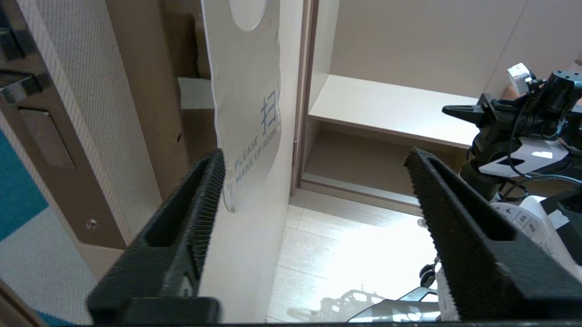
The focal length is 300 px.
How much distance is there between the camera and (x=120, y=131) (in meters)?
0.135

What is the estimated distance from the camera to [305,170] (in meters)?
1.452

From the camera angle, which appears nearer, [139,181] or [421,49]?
[139,181]

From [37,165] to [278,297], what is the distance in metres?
1.014

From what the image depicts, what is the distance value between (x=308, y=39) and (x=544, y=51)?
96.7 cm

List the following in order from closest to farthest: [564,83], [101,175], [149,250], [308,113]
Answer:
[149,250], [101,175], [564,83], [308,113]

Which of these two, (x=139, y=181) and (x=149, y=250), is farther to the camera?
(x=139, y=181)

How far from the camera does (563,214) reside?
12.20 inches

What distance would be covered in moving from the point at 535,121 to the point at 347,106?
0.834 m

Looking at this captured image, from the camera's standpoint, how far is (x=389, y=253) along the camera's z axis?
119.3 cm

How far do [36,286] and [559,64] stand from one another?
2.220 m

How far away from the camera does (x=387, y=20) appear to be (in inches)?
52.08

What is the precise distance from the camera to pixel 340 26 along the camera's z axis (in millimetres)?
1422

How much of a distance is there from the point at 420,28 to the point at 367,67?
29.0cm

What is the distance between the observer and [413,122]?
1226 mm

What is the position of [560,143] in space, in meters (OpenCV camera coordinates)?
(0.490, -0.048, 0.538)

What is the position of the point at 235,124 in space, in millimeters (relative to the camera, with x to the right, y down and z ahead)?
(-31, -24, 159)

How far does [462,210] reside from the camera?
9.8 centimetres

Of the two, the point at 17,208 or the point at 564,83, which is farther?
the point at 17,208

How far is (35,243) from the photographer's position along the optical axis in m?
1.212

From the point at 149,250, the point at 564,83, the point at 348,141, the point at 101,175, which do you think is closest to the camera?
the point at 149,250

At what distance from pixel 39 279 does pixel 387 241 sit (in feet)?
4.494

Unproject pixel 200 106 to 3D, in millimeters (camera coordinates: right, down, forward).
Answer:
(-53, -36, 167)
